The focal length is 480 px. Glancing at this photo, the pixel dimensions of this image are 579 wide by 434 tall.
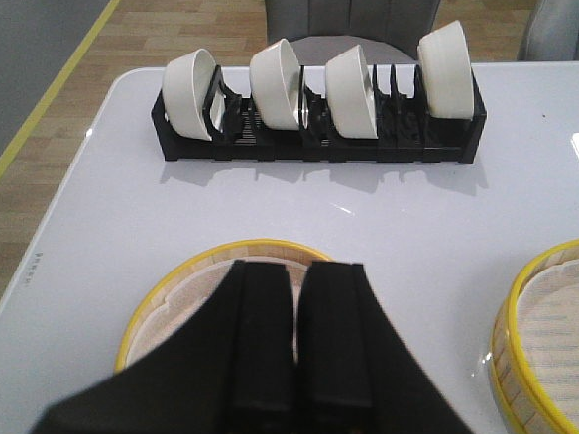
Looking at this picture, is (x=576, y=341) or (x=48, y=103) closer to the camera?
(x=576, y=341)

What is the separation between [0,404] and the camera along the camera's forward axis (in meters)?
0.451

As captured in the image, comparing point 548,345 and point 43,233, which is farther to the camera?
point 43,233

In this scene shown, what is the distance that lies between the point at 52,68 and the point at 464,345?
2.357 m

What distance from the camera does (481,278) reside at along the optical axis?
19.99 inches

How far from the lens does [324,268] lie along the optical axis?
0.368ft

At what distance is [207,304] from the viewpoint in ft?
0.312

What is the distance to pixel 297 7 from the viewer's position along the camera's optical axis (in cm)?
135.2

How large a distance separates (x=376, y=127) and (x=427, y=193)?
10.7 centimetres

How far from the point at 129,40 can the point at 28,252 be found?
224.9 cm

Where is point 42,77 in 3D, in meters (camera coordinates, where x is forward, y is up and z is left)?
(2.207, 0.633, 1.121)

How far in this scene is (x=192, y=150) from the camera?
640mm

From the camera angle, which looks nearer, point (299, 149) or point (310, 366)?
point (310, 366)

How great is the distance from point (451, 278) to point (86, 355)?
1.211ft

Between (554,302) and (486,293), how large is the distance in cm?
6.4

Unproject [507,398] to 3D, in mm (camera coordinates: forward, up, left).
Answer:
(409, -149, -179)

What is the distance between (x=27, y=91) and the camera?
2.108 metres

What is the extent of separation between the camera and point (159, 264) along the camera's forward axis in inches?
21.39

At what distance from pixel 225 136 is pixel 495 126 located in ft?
1.208

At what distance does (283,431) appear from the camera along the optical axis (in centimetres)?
7.4

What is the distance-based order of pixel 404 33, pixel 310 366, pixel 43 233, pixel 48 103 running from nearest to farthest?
pixel 310 366 < pixel 43 233 < pixel 404 33 < pixel 48 103

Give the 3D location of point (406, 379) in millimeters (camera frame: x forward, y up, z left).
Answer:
(79, -26, -19)

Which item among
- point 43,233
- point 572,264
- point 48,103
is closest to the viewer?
point 572,264
